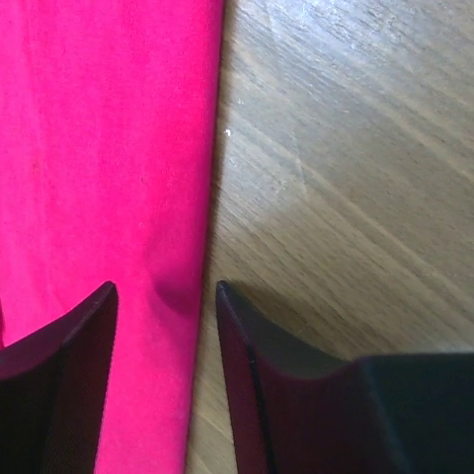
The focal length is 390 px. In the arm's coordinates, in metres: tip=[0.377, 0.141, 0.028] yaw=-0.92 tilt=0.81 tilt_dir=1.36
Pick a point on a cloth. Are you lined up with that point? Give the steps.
Cloth: pixel (46, 125)
Going straight down, the gripper lands at: (180, 281)
Offset right in the image ≈ -0.069 m
Offset up in the image ≈ 0.061 m
Image right, in the arm's axes = (cos(yaw), sin(yaw)) = (cos(-0.92), sin(-0.92)) = (0.606, -0.796)
Image up, in the arm's axes = (-sin(yaw), cos(yaw)) = (0.796, 0.606)
Move = offset right × image right + offset up × image up = -0.069 × (0.606, -0.796) + 0.061 × (0.796, 0.606) = (0.007, 0.092) m
New position = tip + move = (0.377, 0.141) + (0.007, 0.092) = (0.384, 0.233) m
Distance to move = √(0.007² + 0.092²) = 0.092 m
Lined up (within 0.02 m)? 0.092 ≥ 0.02, so no
